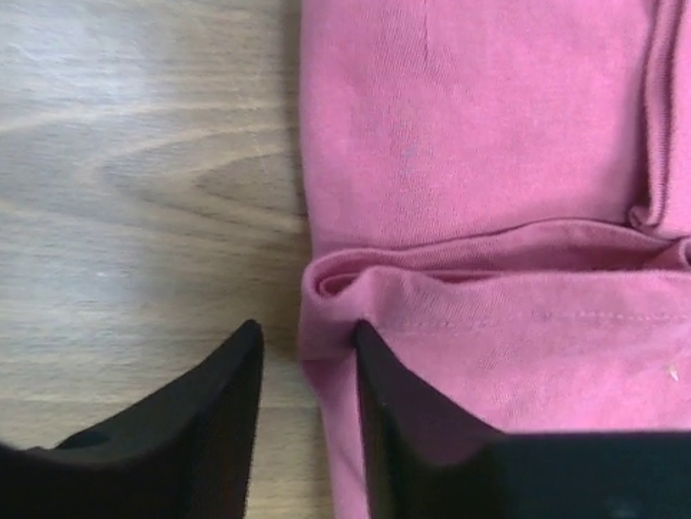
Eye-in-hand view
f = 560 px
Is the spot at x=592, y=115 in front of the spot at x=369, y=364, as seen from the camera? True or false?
False.

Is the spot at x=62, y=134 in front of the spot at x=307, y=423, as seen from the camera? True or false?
True.

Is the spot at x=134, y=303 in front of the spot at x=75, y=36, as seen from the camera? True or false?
False.

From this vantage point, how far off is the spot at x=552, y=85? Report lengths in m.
0.146

